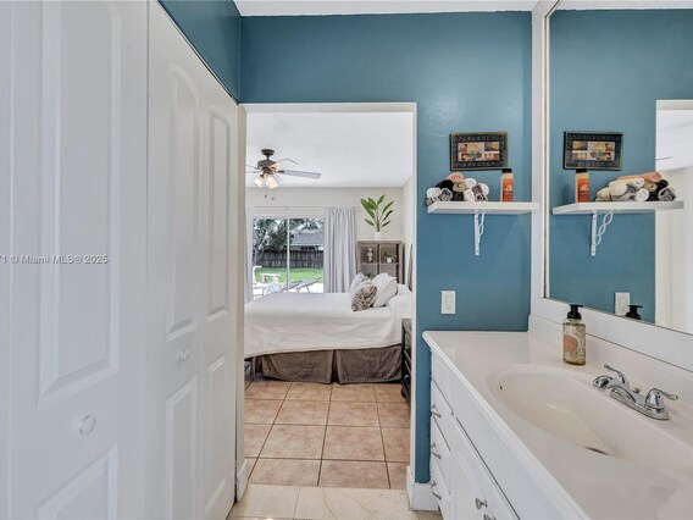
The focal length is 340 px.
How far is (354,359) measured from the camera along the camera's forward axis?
3463 mm

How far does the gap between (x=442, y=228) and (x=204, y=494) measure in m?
1.62

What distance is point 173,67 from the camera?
112 centimetres

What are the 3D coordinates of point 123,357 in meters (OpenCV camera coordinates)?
(-0.58, 0.25, 0.88)

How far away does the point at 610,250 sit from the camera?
54.9 inches

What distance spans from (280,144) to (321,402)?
286 centimetres

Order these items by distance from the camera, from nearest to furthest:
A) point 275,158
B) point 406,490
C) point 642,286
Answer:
point 642,286 → point 406,490 → point 275,158

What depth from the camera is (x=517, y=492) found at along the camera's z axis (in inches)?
31.4

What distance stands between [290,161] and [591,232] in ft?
12.6

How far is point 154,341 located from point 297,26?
171 centimetres

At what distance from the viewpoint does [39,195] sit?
65cm

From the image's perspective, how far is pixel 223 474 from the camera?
5.29 ft

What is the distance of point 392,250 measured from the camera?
6130 millimetres

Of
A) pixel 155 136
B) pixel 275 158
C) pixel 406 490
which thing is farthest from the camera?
pixel 275 158

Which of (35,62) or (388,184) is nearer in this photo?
(35,62)

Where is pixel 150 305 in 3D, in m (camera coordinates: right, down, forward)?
(-0.58, 0.14, 1.01)

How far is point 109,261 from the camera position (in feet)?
2.73

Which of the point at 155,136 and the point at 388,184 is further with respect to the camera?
the point at 388,184

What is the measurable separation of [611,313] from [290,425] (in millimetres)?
2231

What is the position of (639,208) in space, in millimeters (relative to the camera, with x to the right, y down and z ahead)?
(1050, -186, 1239)

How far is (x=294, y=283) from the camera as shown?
6.94m

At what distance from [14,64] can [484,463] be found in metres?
1.41

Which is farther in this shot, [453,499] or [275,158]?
[275,158]
